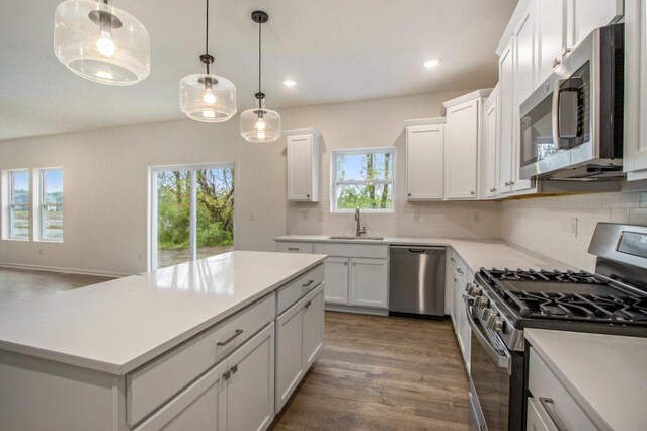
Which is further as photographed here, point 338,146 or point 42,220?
point 42,220

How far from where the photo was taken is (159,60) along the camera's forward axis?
3.02 meters

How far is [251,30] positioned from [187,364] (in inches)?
104

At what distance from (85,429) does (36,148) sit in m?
7.83

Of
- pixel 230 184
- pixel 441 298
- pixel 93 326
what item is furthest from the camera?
pixel 230 184

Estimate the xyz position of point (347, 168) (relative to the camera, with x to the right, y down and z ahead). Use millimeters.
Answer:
(361, -699, 4253)

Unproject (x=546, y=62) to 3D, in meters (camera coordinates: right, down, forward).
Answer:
(1.15, -0.79, 1.48)

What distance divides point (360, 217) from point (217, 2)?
9.41 feet

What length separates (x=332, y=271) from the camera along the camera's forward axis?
139 inches

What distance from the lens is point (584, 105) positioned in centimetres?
101

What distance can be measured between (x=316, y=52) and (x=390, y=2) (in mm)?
892

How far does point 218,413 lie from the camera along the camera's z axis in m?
1.10

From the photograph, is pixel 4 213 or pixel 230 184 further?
pixel 4 213

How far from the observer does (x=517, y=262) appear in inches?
80.9

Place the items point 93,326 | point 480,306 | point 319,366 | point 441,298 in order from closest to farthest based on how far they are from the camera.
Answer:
point 93,326, point 480,306, point 319,366, point 441,298

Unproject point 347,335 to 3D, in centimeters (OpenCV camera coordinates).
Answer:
(25, 122, 291)

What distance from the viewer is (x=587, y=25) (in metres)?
1.13

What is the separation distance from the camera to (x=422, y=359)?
244cm

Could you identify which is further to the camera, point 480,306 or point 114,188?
point 114,188

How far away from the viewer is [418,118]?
382 centimetres

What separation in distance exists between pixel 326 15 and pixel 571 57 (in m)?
1.82

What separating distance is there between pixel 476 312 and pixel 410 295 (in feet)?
6.47

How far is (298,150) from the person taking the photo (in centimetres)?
401
